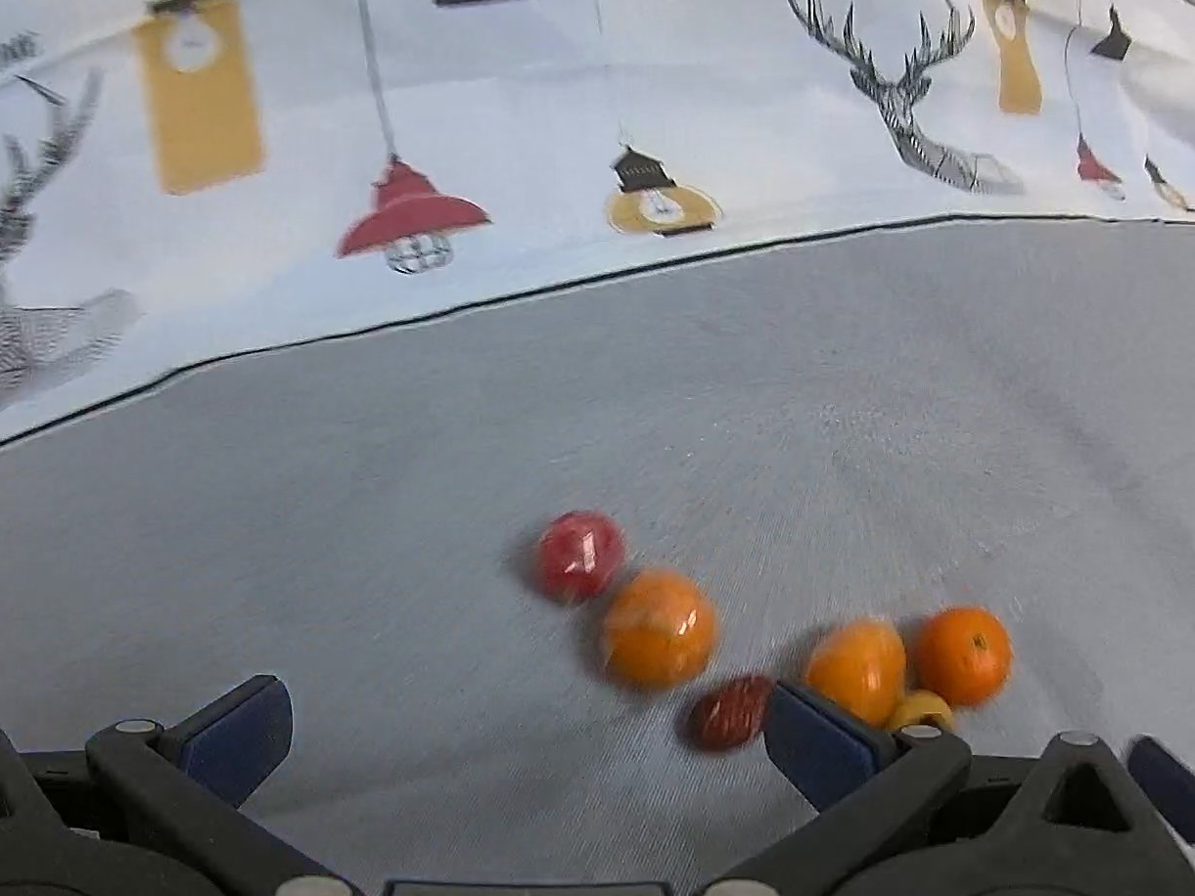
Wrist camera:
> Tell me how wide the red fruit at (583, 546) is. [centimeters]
The red fruit at (583, 546): about 3.0 cm.
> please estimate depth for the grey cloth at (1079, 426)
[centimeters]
The depth is 30.0 cm.
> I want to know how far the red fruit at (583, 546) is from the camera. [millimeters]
It's 242 mm away.
